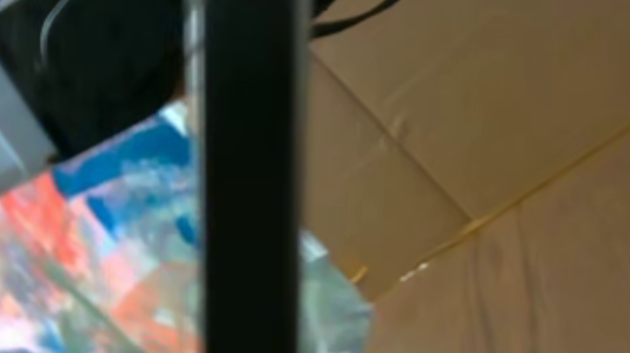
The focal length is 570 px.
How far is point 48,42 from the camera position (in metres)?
0.198

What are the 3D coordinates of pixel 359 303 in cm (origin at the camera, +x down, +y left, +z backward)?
(20.7, -7.3, -91.6)

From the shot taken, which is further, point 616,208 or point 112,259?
point 112,259

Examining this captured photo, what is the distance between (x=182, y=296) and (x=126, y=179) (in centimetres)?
23.7

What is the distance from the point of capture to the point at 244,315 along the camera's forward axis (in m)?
0.043

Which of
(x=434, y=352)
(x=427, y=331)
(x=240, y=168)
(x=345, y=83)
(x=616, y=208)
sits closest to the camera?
(x=240, y=168)

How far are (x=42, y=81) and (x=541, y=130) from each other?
643mm

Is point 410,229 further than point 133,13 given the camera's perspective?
Yes

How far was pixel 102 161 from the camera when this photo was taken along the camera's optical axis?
92.7cm

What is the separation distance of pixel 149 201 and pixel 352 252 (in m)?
0.346

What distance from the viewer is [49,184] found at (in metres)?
0.973

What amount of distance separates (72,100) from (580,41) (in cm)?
62.1

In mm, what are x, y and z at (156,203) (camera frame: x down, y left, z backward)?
(45, 261, -936)

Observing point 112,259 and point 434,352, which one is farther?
point 112,259

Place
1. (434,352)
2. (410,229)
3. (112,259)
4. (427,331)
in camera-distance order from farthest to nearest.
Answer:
(112,259), (410,229), (427,331), (434,352)

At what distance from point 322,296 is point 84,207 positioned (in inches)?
17.14

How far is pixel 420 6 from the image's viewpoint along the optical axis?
69.4 centimetres

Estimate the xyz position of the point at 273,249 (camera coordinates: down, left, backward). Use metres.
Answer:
(0.005, 0.003, -0.043)

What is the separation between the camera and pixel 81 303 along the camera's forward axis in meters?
1.084

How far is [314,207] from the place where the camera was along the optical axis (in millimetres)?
848

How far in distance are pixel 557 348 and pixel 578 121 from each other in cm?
32.9

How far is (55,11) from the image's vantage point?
0.196 m

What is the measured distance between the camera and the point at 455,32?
0.696 metres
